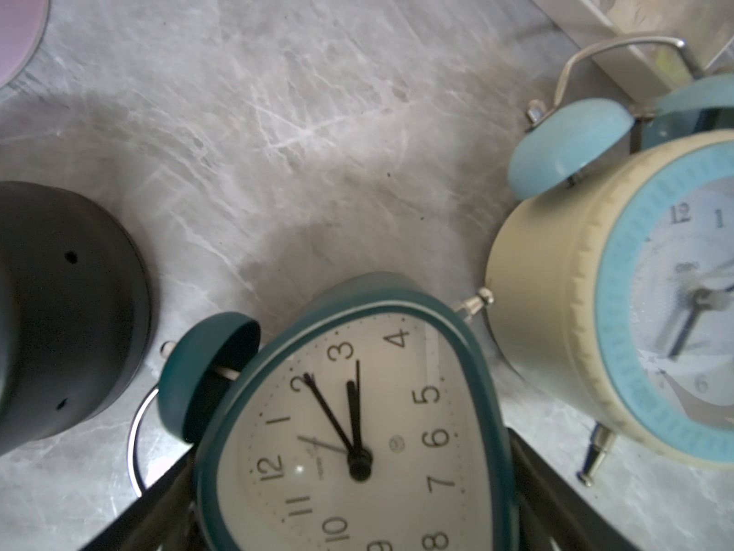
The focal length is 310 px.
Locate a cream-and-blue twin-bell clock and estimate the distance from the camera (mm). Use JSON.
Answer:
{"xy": [577, 287], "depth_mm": 83}

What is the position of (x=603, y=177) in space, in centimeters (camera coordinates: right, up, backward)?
(6.4, 2.5, -8.9)

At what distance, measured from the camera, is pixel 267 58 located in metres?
0.119

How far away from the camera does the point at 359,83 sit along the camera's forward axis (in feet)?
0.403

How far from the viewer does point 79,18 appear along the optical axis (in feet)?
0.362

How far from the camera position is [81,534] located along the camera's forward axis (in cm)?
11.9

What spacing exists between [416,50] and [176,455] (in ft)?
0.593

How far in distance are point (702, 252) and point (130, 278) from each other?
179 millimetres

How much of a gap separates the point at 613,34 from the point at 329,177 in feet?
0.367

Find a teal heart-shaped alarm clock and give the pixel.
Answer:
(352, 429)

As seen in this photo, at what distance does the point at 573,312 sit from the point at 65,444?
0.187 metres

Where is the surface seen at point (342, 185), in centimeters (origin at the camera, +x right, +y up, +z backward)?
(-1.0, 3.4, -12.4)

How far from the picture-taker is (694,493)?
0.146 m

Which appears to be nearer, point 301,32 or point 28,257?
point 28,257

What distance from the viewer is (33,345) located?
72mm

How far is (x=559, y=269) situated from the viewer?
88 millimetres

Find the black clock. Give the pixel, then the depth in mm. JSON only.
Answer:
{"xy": [29, 333], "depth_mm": 71}

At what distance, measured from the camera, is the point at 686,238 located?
3.51 inches

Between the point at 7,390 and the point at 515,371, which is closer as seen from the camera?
the point at 7,390
